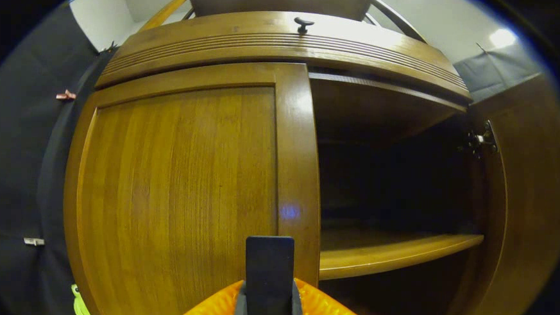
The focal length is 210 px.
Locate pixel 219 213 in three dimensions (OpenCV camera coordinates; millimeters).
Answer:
(-45, 47, 143)

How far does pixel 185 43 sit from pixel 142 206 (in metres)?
0.21

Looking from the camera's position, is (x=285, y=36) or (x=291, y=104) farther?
(x=285, y=36)

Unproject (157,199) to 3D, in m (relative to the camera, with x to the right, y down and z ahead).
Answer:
(-0.101, 0.036, 0.145)

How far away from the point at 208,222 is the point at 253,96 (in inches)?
4.92

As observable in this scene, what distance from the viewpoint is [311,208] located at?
0.15 metres

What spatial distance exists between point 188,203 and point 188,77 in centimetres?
13.8

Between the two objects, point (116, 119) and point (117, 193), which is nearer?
point (117, 193)

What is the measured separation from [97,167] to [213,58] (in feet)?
0.58

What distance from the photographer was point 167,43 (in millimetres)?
199

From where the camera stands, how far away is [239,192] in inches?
5.85

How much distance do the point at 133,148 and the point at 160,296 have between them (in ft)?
0.52

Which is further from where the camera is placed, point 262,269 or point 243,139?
point 243,139

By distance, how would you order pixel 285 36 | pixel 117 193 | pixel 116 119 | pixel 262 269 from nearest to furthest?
pixel 262 269
pixel 117 193
pixel 116 119
pixel 285 36

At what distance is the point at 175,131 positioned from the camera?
16.2 cm

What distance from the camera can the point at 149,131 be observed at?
0.529 ft

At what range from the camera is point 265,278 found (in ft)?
0.32

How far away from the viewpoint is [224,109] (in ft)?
0.55

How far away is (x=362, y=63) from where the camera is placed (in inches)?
7.72

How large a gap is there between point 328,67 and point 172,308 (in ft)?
1.04

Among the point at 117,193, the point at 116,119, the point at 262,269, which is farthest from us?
the point at 116,119

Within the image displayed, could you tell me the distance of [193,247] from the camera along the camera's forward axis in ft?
0.44

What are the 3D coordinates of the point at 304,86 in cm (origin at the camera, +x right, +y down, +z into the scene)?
(2.3, -7.3, 17.7)
